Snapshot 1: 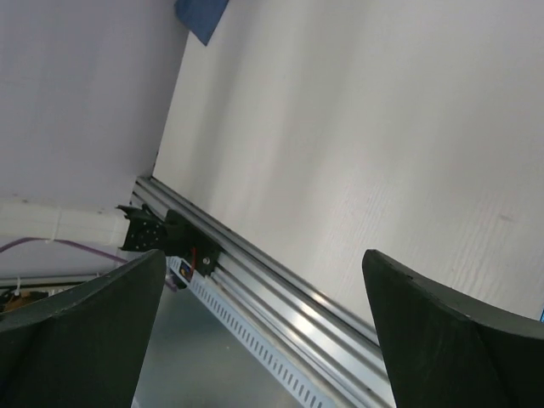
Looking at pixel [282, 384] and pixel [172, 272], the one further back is pixel [172, 272].
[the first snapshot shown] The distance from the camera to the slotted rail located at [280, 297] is 50.2 cm.
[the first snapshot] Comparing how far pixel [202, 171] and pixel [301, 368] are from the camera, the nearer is pixel [301, 368].
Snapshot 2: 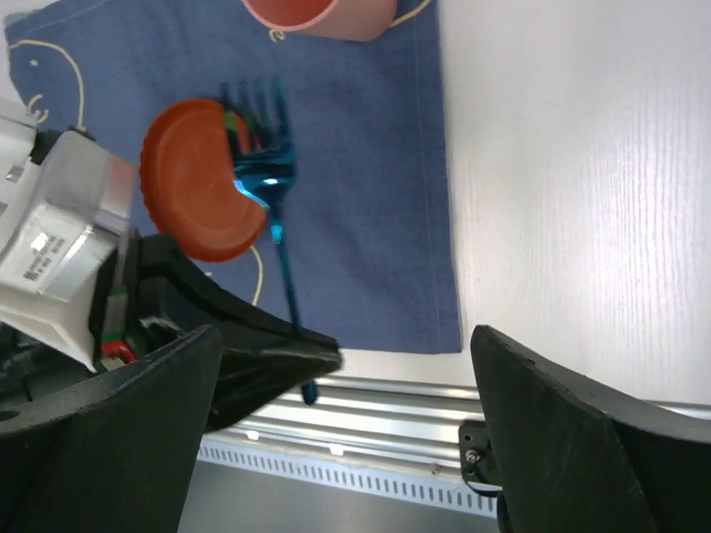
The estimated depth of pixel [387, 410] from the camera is 48.9 cm.
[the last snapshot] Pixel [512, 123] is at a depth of 35.9 cm.
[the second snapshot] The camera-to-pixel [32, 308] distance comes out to 14.4 cm.
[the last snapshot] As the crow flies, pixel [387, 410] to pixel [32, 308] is 40.0 cm.
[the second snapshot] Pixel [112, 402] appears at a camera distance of 8.1 cm.
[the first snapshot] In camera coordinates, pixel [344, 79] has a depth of 44.9 cm.
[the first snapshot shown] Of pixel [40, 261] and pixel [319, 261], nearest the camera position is pixel [319, 261].
